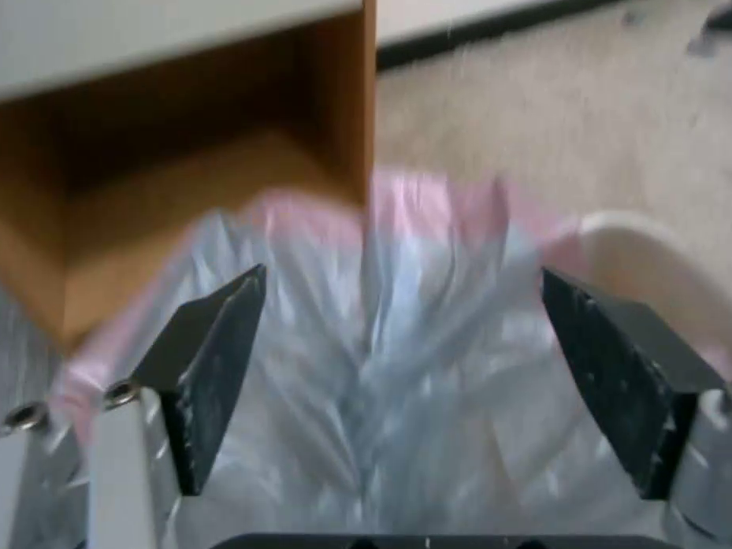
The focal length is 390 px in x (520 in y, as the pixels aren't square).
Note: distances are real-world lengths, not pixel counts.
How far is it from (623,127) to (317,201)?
65.9 centimetres

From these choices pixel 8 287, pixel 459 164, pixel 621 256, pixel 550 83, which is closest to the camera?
pixel 8 287

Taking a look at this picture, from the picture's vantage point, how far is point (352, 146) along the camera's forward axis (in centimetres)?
49.8

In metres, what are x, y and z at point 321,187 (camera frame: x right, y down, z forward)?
(-0.062, -0.092, 0.545)

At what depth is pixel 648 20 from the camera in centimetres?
100.7

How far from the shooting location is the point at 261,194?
53.5cm

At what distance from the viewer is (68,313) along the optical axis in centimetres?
43.8

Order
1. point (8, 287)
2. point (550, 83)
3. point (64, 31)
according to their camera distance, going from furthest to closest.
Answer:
point (550, 83)
point (8, 287)
point (64, 31)

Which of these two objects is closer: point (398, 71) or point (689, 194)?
point (689, 194)

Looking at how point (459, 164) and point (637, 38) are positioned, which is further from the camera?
point (637, 38)

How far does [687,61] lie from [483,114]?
0.56 m

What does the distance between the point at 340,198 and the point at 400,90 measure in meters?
0.38

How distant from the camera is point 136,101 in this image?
1.959 ft

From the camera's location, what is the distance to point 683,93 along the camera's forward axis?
33.27 inches

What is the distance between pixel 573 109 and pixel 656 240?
0.953 ft

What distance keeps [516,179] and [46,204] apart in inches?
27.56

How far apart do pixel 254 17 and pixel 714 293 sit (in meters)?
0.69

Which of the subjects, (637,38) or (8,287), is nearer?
(8,287)

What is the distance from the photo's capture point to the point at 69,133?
57.4cm

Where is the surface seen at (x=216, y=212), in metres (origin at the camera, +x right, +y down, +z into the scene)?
(-0.202, -0.063, 0.519)

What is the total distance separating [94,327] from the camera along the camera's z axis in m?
0.44

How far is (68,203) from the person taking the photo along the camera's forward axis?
51.7 cm

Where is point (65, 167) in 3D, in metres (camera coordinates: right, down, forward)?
(-0.424, -0.114, 0.540)
